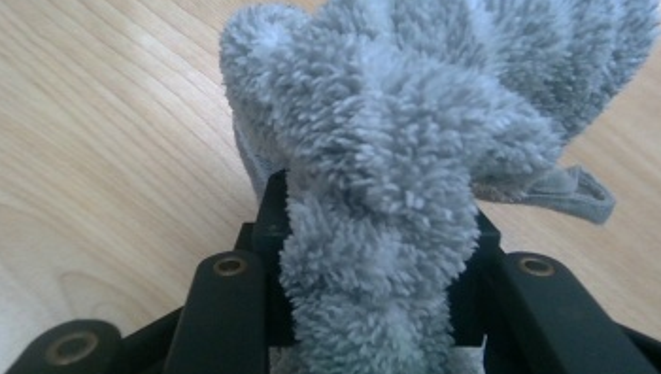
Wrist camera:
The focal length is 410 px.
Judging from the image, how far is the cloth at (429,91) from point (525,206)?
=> Looks like 15.5 cm.
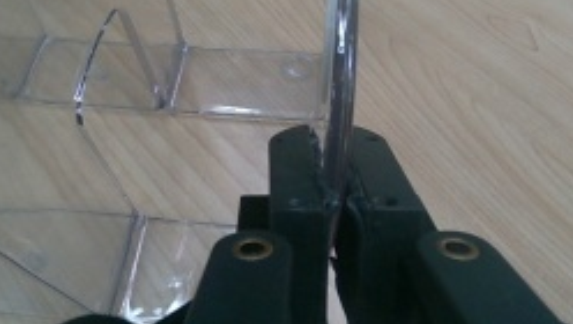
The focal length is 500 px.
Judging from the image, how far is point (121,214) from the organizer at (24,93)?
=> Looks like 9.1 cm.
